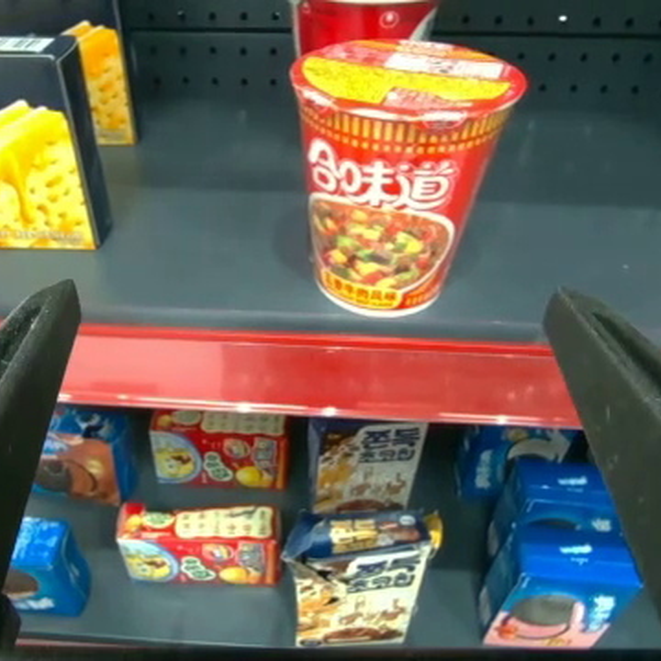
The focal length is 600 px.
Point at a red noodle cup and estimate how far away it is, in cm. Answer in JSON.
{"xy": [404, 101], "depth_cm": 22.6}
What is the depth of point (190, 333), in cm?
28.4
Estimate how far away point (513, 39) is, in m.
0.46
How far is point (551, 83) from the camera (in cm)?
47.9
